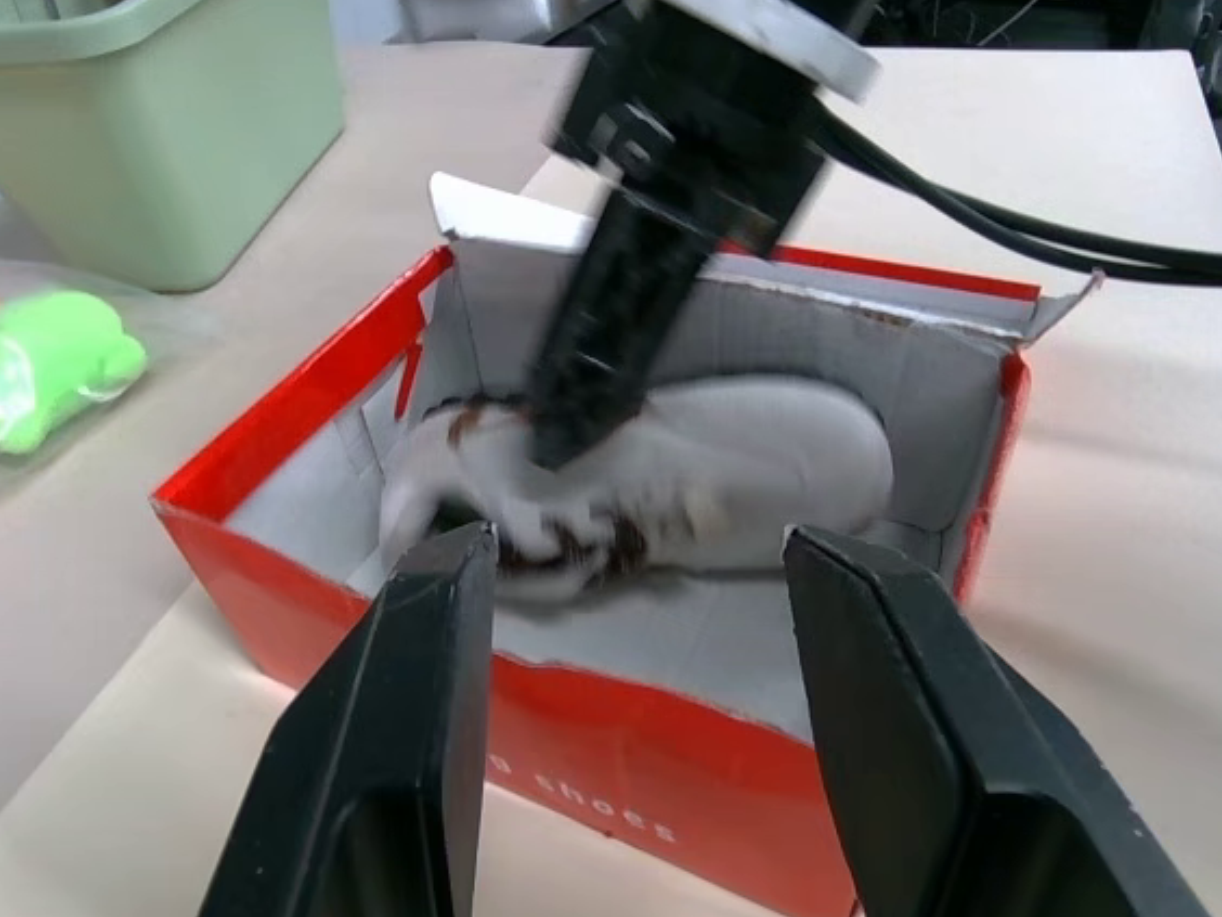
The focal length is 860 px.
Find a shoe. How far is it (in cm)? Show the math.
Location: (694, 488)
Edge pixels: (379, 512), (890, 467)
Apparent span = sqrt((890 - 379)^2 + (512 - 467)^2) = 513 px
Physical span: about 15.6 cm
Distance = focal length * physical span / apparent span = 860 * 15.6 / 513 = 26.2 cm
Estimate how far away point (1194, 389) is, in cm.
31.3
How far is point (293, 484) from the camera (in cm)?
26.3
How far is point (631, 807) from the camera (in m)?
0.21
